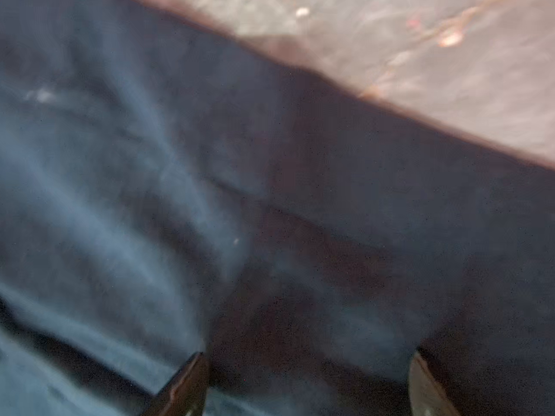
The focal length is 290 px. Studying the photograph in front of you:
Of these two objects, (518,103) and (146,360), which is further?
(146,360)

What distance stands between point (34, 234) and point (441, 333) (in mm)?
140

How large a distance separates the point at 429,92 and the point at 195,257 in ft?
0.28

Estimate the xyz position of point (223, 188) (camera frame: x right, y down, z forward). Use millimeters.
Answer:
(-16, -6, 94)

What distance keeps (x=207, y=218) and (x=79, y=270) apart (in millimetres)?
52

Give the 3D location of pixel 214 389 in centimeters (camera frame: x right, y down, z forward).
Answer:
(-2.1, 5.9, 10.4)

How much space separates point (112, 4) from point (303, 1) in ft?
0.20

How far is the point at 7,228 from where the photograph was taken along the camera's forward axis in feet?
0.37

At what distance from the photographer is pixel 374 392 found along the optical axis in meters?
0.09

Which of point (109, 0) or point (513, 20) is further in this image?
point (109, 0)

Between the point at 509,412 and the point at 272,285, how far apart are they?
8.0 centimetres

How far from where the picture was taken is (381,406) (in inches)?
3.69

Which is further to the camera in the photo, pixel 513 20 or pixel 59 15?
pixel 59 15

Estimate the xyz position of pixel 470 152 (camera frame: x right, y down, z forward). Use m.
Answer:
(0.053, -0.014, 0.075)

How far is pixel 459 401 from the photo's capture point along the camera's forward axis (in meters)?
0.09

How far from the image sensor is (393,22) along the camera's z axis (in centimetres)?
7.5

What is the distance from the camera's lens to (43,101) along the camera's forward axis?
0.329 feet

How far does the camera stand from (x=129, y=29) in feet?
0.31

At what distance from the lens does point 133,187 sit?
9.9cm

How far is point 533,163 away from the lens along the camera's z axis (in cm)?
7.0

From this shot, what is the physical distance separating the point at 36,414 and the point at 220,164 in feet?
0.44
